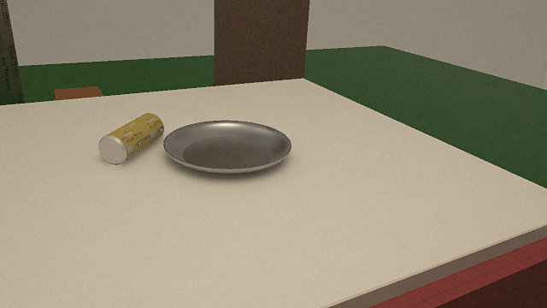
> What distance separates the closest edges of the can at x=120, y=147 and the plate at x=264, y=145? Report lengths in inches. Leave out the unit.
1.0
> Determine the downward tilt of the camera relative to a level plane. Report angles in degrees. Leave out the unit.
24
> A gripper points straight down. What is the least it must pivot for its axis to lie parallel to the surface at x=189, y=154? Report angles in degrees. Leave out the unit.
90
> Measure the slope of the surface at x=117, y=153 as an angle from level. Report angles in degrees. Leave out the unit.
90
